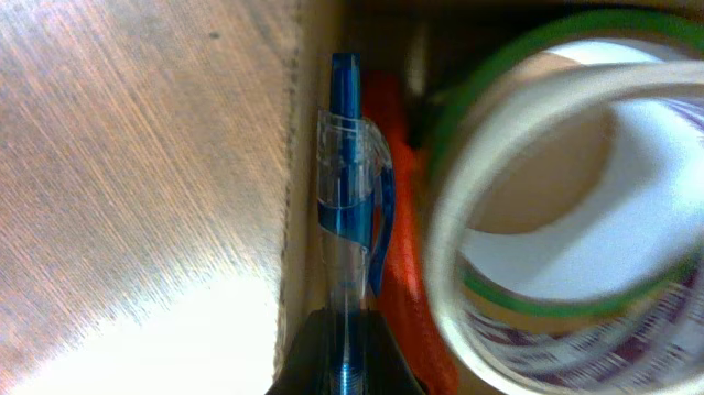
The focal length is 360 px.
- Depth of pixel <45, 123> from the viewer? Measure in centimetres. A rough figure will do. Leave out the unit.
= 16
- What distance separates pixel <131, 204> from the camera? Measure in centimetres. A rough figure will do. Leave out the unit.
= 17
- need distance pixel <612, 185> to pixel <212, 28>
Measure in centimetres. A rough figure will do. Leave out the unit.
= 17
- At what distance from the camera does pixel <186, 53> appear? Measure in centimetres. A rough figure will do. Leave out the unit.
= 14
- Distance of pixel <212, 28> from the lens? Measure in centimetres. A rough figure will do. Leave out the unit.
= 14
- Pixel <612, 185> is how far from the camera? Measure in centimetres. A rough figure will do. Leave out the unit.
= 15
